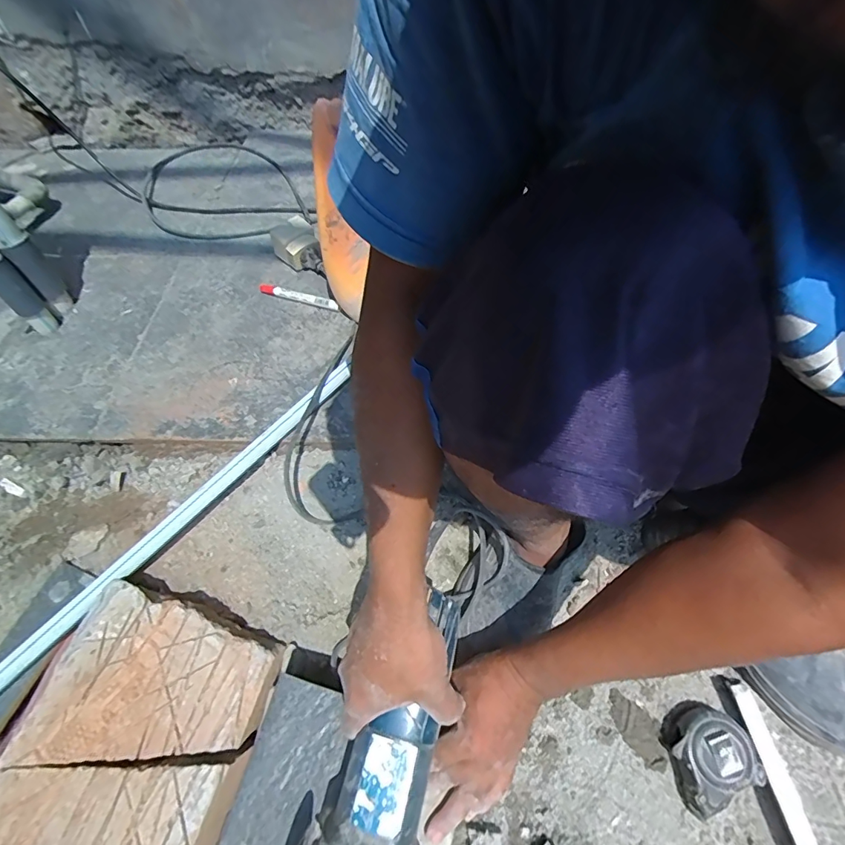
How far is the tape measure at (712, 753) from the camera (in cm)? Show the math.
Opposite edges: (677, 704), (728, 806)
True size parallel to the image plane ≈ 11.4 cm
Size in the image = sqrt((728 - 677)^2 + (806 - 704)^2) = 114 px
Focal length ≈ 450 px
Distance from the camera = focal length * true size / size in the image = 450 * 11.4 / 114 = 45.0 cm
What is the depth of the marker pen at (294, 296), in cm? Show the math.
Opposite edges: (259, 288), (338, 307)
True size parallel to the image plane ≈ 13.6 cm
Size in the image = sqrt((338 - 259)^2 + (307 - 288)^2) = 81 px
Distance from the camera = focal length * true size / size in the image = 450 * 13.6 / 81 = 75.6 cm
